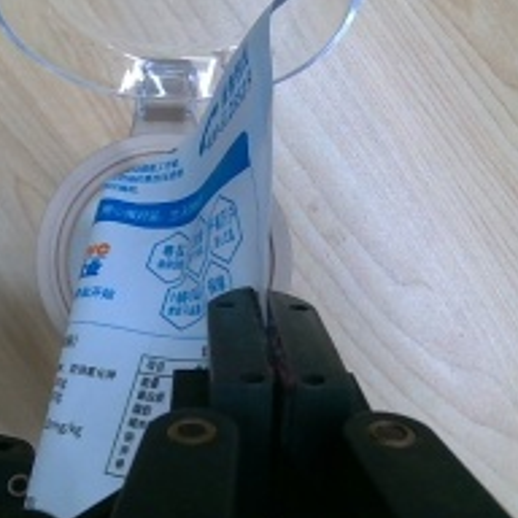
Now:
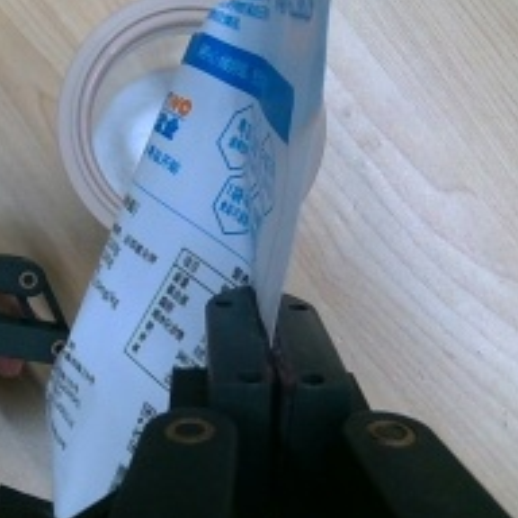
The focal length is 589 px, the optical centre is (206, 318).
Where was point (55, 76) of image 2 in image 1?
[31, 161]
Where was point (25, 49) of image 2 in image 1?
[2, 134]
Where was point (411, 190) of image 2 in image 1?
[371, 282]
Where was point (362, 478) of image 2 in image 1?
on the gripper
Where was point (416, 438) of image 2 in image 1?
on the gripper
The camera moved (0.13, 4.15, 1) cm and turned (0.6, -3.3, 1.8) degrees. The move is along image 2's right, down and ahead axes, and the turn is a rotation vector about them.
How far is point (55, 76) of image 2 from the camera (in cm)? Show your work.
In image 1: (31, 161)
Lens distortion: small
With the camera's turn undone = (31, 161) rotated by (-0.6, 3.3, -1.8) degrees = (63, 175)
Parallax in y = 175 − 76 = 99 px
Pixels from centre = 175 − 318 = -143 px
Depth = (focal length × move down − pixels from centre × move ahead) ÷ parallax = (589 × 4.15 − (-143) × 1) ÷ 99 = (2444.35 − (-143)) ÷ 99 = 2587.35 ÷ 99 = 26.1 cm
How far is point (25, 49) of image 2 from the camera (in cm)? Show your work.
In image 1: (2, 134)
Lens distortion: small
With the camera's turn undone = (2, 134) rotated by (-0.6, 3.3, -1.8) degrees = (34, 150)
Parallax in y = 150 − 49 = 101 px
Pixels from centre = 150 − 318 = -168 px
Depth = (focal length × move down − pixels from centre × move ahead) ÷ parallax = (589 × 4.15 − (-168) × 1) ÷ 101 = (2444.35 − (-168)) ÷ 101 = 2612.35 ÷ 101 = 25.9 cm
